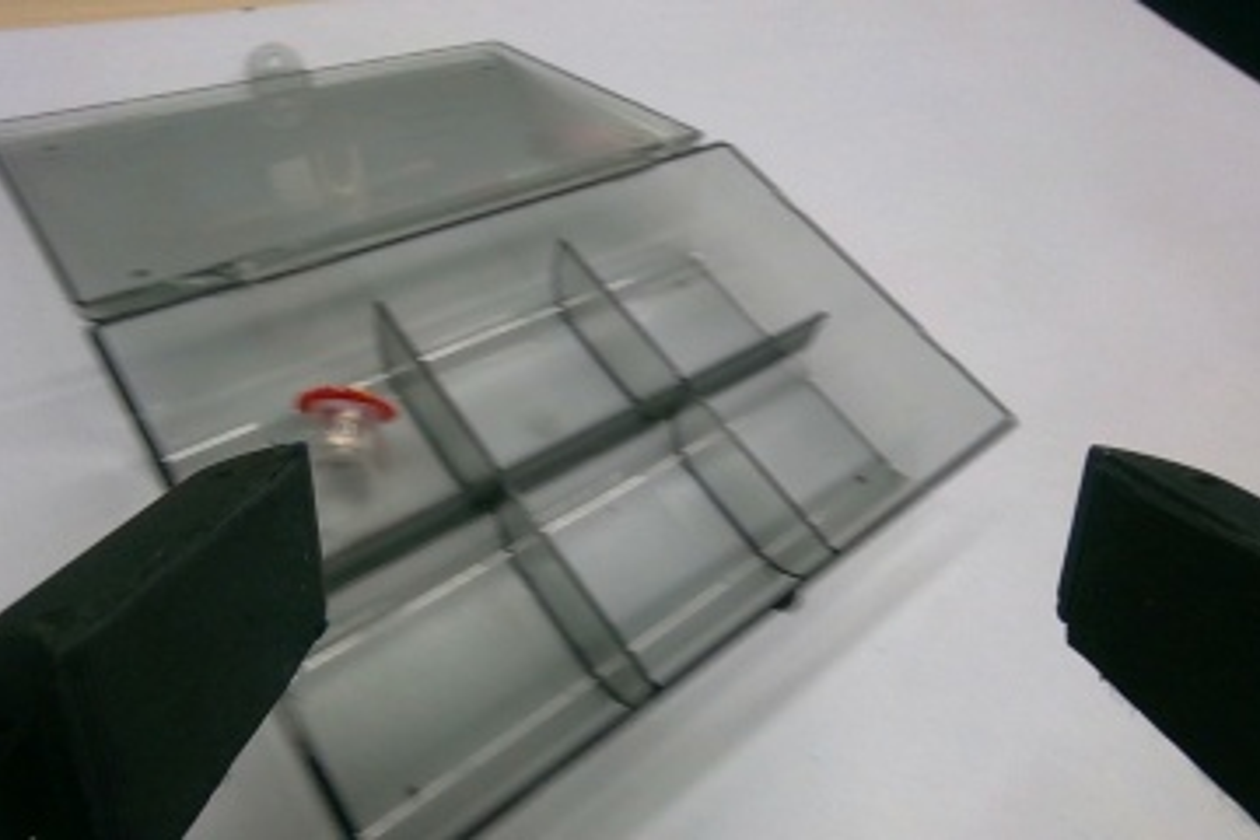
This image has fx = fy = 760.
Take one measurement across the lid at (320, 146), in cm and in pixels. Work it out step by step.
True size ≈ 18.2 cm
Endpoints: (36, 226), (572, 77)
Size in the image = √((572 − 36)² + (226 − 77)²) = 556 px
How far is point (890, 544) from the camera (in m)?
0.23
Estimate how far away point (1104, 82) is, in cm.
45.1
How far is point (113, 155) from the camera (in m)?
0.23
